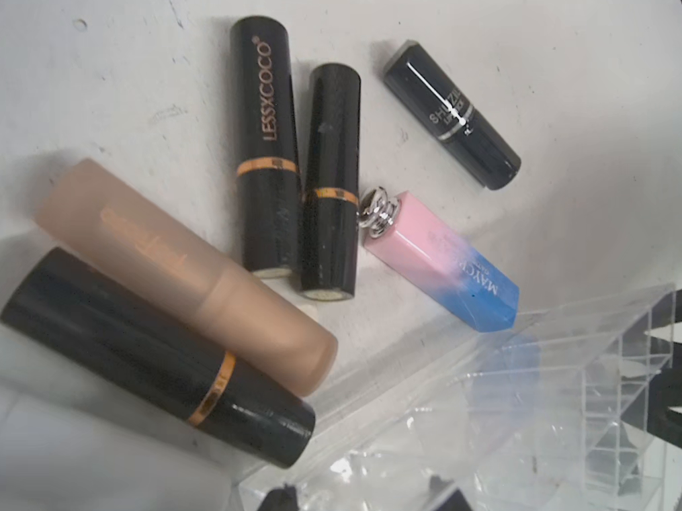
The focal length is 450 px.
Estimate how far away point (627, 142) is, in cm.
34.3
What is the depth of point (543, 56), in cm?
29.6
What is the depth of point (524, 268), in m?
0.234
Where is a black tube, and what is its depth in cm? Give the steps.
Location: (72, 309)
Edges: (23, 280), (308, 439)
Size in pixels = √((308 - 23)² + (439 - 280)²) = 326 px
True size ≈ 8.3 cm
Distance = focal length × true size / size in pixels = 450 × 8.3 / 326 = 11.5 cm
